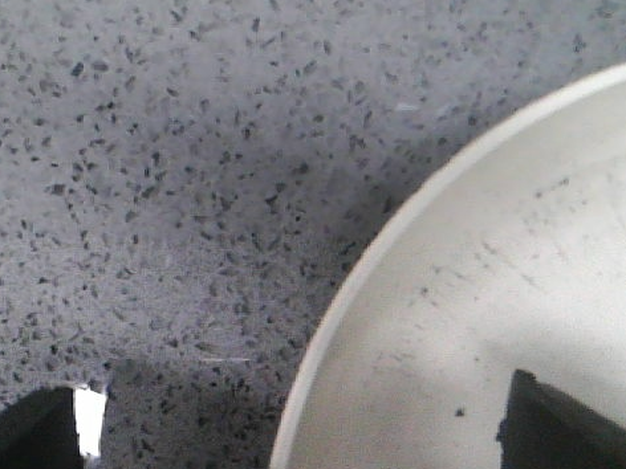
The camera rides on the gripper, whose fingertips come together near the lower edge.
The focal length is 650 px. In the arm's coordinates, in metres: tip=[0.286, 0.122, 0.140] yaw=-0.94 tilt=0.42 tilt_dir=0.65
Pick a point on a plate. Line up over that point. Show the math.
Plate: pixel (548, 255)
Going straight down, the gripper lands at: (284, 466)
Error right in the image ≈ 0.056 m
Error up in the image ≈ 0.042 m
Image right, in the arm's axes = (cos(yaw), sin(yaw)) = (cos(-0.94), sin(-0.94)) = (0.590, -0.808)
Image up, in the arm's axes = (-sin(yaw), cos(yaw)) = (0.808, 0.590)
Move = error right × image right + error up × image up = 0.056 × (0.590, -0.808) + 0.042 × (0.808, 0.590) = (0.067, -0.020) m
Target = tip + move = (0.286, 0.122) + (0.067, -0.020) = (0.353, 0.102) m
Length of the move = √(0.067² + (-0.020)²) = 0.070 m
Lined up to begin with (within 0.02 m)? 0.070 ≥ 0.02, so no
